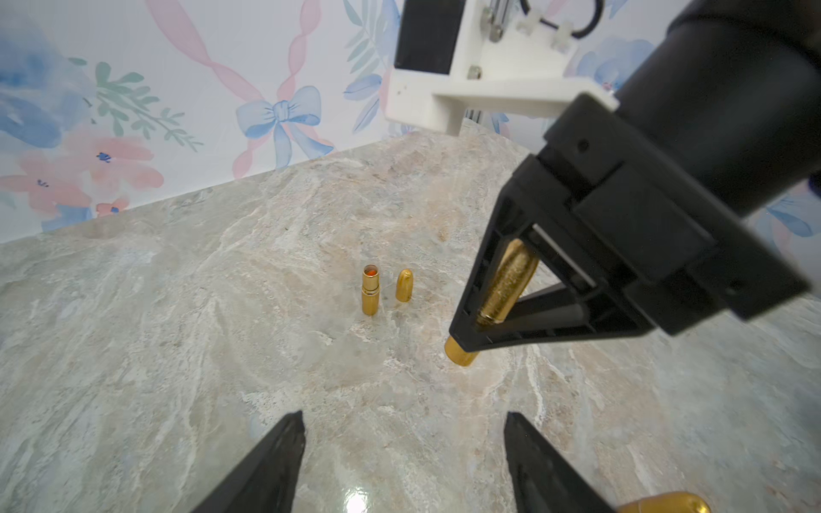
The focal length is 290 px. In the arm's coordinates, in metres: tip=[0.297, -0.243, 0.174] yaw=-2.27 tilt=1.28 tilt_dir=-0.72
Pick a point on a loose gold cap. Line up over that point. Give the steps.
Loose gold cap: pixel (403, 286)
Spot straight below the gripper: (387, 510)
Offset right in the picture ≈ 0.011 m
Offset up in the picture ≈ 0.184 m
Picture right, in the arm's axes = (cos(yaw), sin(yaw)) = (cos(-2.27), sin(-2.27)) = (-0.644, -0.765)
Picture up, in the arm's axes = (-sin(yaw), cos(yaw)) = (0.765, -0.644)
Move = offset right × picture right + offset up × picture up = 0.011 × (-0.644, -0.765) + 0.184 × (0.765, -0.644) = (0.134, -0.127) m
New position = tip + move = (0.297, -0.243) + (0.134, -0.127) = (0.431, -0.370) m
Distance to move = √(0.134² + (-0.127)²) = 0.185 m
Lined up already (within 0.02 m)? 0.185 ≥ 0.02, so no
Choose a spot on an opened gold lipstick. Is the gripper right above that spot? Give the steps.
Opened gold lipstick: pixel (370, 288)
Spot straight below the gripper: (387, 510)
Offset right in the picture ≈ -0.024 m
Offset up in the picture ≈ 0.161 m
Picture right, in the arm's axes = (cos(yaw), sin(yaw)) = (cos(-2.27), sin(-2.27)) = (-0.644, -0.765)
Picture up, in the arm's axes = (-sin(yaw), cos(yaw)) = (0.765, -0.644)
Move = offset right × picture right + offset up × picture up = -0.024 × (-0.644, -0.765) + 0.161 × (0.765, -0.644) = (0.139, -0.085) m
New position = tip + move = (0.297, -0.243) + (0.139, -0.085) = (0.436, -0.328) m
Distance to move = √(0.139² + (-0.085)²) = 0.163 m
Lined up (within 0.02 m)? 0.163 ≥ 0.02, so no
